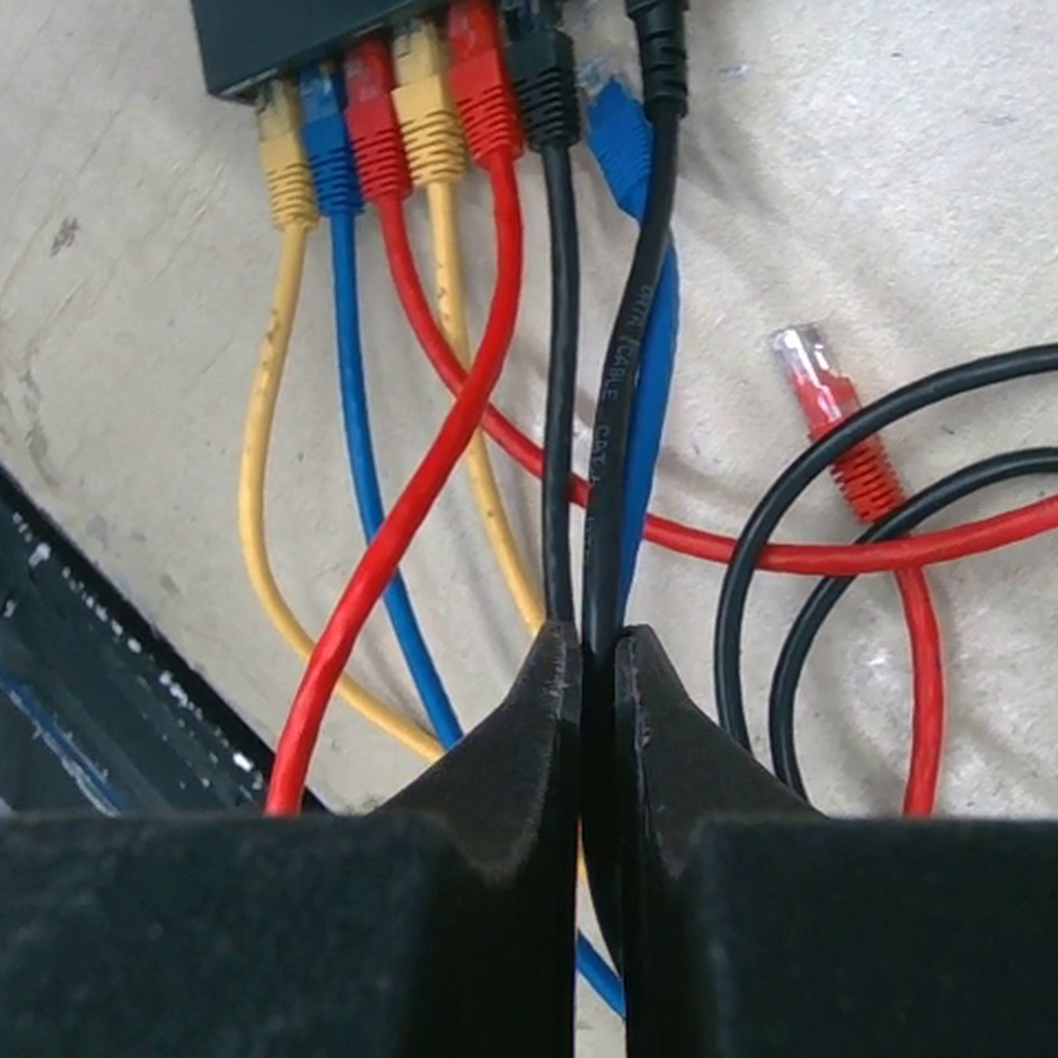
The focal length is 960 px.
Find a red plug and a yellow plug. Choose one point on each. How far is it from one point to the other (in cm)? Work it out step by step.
Red plug: at (382, 159), depth ≈ 22.0 cm
Yellow plug: at (278, 109), depth ≈ 23.0 cm
Offset across the image ≈ 3.2 cm
Depth offset = 23.0 - 22.0 = 1.0 cm
Straight-line distance = sqrt(offset across the image^2 + depth offset^2) = sqrt(3.2^2 + 1.0^2) = 3.4 cm
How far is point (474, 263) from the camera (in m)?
0.233
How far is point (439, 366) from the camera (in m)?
0.228
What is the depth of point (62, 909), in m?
0.032
